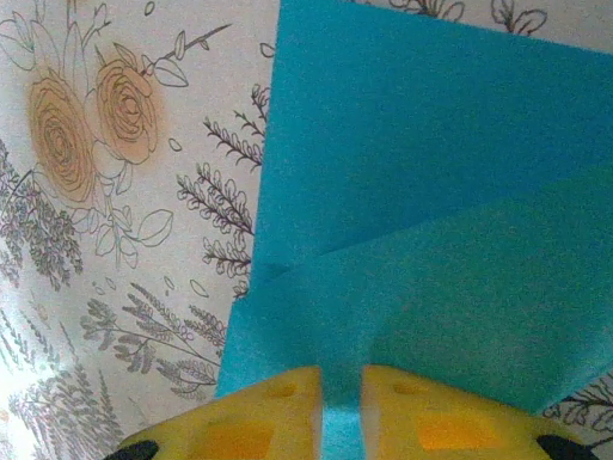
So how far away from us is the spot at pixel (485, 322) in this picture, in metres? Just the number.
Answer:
0.068
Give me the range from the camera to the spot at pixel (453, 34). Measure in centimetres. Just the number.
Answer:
6.0
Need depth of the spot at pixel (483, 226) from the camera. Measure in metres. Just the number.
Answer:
0.064
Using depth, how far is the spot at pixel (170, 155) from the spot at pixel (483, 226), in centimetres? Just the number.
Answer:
7.7
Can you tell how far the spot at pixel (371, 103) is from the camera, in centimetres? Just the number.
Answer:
7.0
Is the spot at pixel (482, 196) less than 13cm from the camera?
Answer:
Yep
